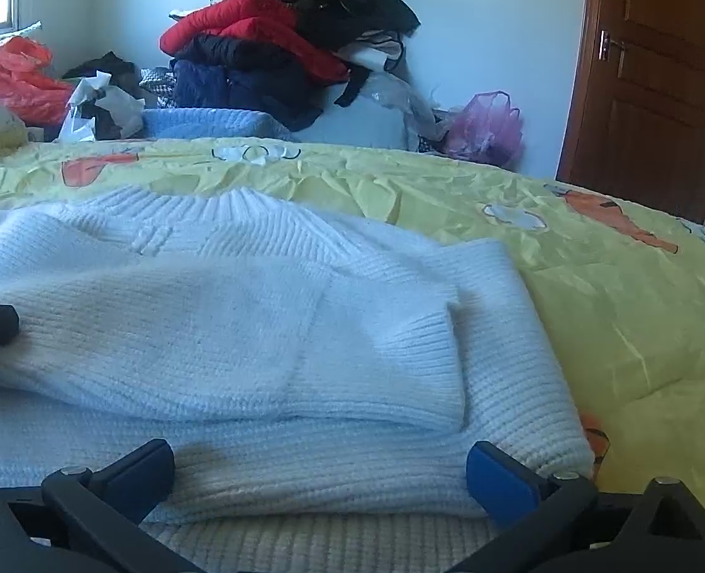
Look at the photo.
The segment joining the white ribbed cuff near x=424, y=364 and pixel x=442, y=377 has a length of 0.4 in.
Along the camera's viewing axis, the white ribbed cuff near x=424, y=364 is 6.8 in out.
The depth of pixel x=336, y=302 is 8.3 in.
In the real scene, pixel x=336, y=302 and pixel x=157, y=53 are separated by 100.8 in, point to point.
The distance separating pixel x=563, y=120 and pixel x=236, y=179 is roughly 76.2 in.
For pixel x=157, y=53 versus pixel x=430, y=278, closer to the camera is pixel x=430, y=278.
